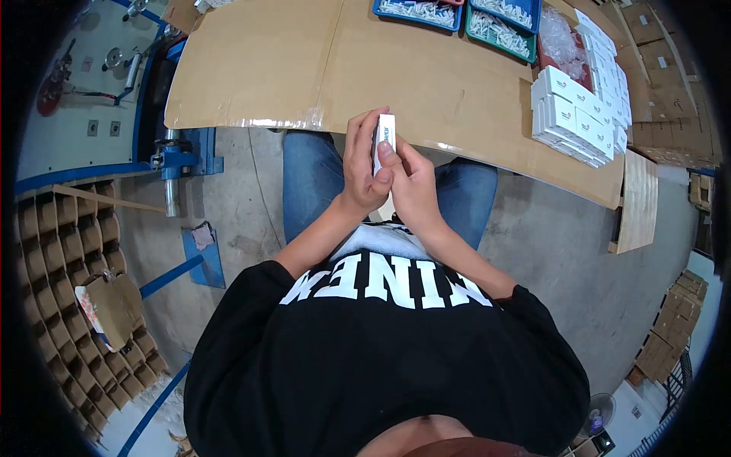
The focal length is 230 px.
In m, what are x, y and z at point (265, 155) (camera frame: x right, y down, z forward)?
(-0.627, -0.390, 1.242)

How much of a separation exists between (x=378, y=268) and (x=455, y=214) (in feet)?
1.12

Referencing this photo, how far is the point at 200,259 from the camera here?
4.389ft

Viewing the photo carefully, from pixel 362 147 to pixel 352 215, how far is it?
4.38 inches

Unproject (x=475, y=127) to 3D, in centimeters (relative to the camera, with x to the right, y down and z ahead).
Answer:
(27.0, -24.3, 52.8)

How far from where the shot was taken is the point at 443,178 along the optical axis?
693 mm

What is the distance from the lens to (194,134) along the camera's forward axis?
1.13m

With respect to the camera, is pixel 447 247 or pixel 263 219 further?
pixel 263 219

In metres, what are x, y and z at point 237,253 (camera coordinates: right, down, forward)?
(-0.876, 0.211, 1.340)

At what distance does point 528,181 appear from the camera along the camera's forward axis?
1.24 meters

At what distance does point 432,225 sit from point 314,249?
0.598 feet

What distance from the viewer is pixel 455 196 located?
574 millimetres

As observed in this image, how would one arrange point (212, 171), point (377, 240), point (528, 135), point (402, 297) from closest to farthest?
point (402, 297)
point (377, 240)
point (528, 135)
point (212, 171)

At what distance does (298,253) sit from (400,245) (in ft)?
0.53

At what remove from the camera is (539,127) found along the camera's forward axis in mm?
469

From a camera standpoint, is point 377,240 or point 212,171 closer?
point 377,240

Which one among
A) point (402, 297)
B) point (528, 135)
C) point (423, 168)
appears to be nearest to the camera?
point (402, 297)

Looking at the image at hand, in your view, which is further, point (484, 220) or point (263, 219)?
point (263, 219)

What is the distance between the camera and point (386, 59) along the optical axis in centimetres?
50.1

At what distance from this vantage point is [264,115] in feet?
1.71

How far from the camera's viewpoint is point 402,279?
27.9 cm

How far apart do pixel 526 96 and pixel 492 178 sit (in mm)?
283

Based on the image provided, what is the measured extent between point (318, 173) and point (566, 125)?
2.134 ft
